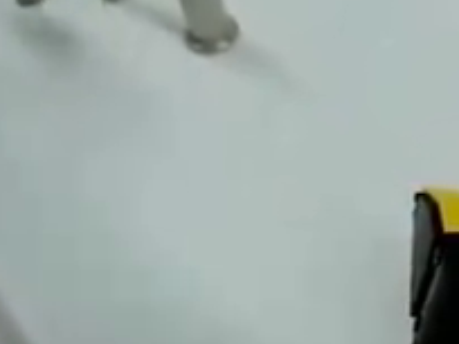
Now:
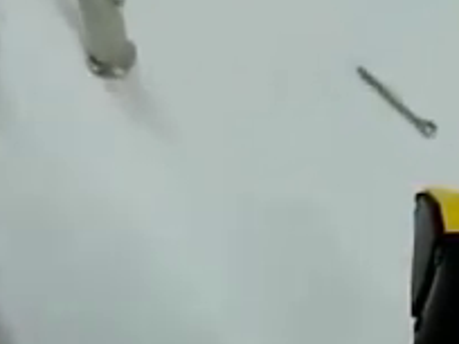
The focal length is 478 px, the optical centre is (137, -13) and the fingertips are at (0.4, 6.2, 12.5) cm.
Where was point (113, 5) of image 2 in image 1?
out of view
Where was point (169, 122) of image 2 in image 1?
[292, 73]
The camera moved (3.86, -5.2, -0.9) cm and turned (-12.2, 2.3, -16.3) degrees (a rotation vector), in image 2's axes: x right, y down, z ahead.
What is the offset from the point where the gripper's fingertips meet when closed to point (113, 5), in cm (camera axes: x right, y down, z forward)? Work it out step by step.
Same point in image 1: out of view, so can't triangulate
Depth ≈ 19.9 cm
Right of the camera = (x - centre x) · depth / focal length = (113 - 137) · 19.9 / 478 = -1.0 cm
Down from the camera = (y - centre y) · depth / focal length = (5 - (-13)) · 19.9 / 478 = 0.7 cm
Offset = (right, down, depth) - fingertips = (-1.0, 0.7, 19.9) - (0.4, 6.2, 12.5) = (-1.4, -5.5, 7.4) cm
Is that point where the fingertips would close? no
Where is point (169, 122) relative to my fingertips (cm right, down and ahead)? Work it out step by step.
Same point in image 1: (292, 73)
Lens distortion: small
With the camera's turn undone = (292, 73) rotated by (12.2, -2.3, 16.3) degrees = (253, 7)
Parallax in y = 7 - 122 = -115 px
Pixels from centre = 7 - (-13) = 20 px
Depth = (focal length · move down - pixels from centre · move ahead) / parallax = (478 · (-5.2) - 20 · (-0.9)) / (-115) = (-2485.6 - (-18)) / (-115) = -2467.6 / (-115) = 21.5 cm
Right of the camera ≈ 1.5 cm
Down from the camera ≈ 6.3 cm
Offset = (right, down, depth) - fingertips = (1.5, 6.3, 21.5) - (0.4, 6.2, 12.5) = (1.1, 0.1, 9.0) cm
Is that point where the fingertips would close? no
